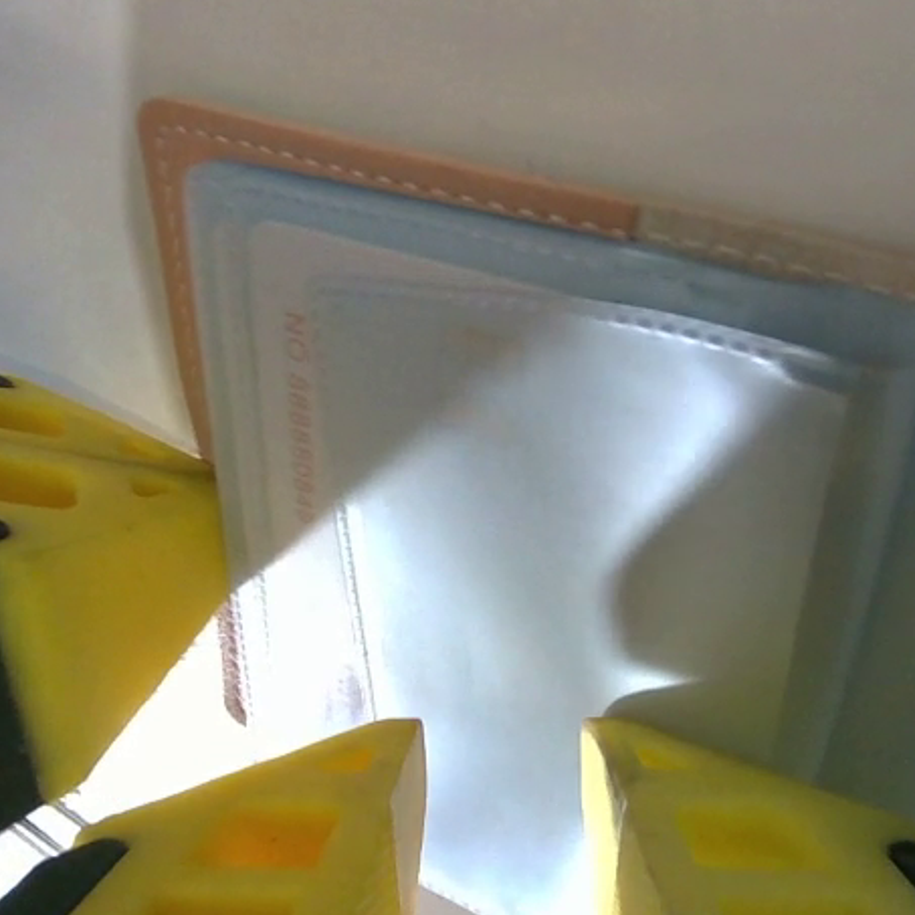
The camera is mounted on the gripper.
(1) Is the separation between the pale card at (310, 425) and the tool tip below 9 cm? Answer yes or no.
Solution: Yes
